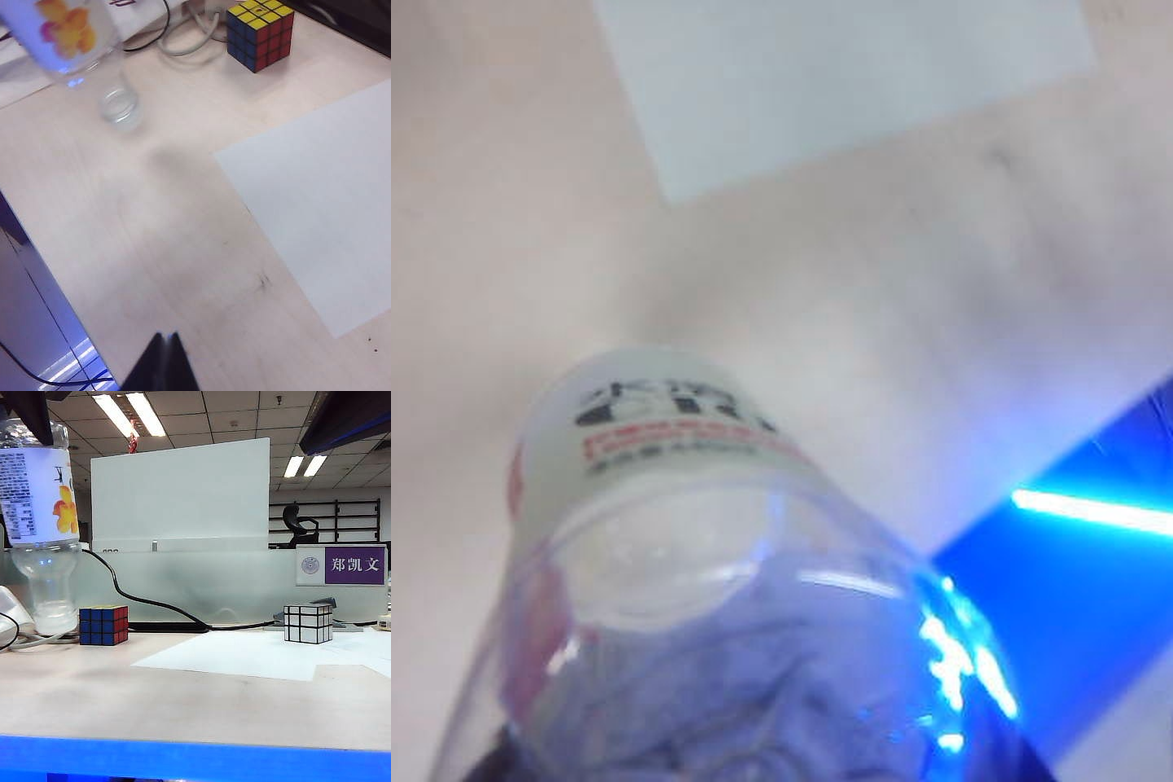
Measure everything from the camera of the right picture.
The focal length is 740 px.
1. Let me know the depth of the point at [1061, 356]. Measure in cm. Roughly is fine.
Roughly 34 cm
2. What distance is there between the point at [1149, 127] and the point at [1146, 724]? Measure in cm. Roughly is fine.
Roughly 29 cm
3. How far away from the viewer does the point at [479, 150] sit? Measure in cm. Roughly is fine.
Roughly 30 cm
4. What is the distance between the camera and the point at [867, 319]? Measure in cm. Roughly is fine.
Roughly 33 cm
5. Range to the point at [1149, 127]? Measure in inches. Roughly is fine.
Roughly 14 in
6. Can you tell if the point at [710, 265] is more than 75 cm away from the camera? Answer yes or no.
No
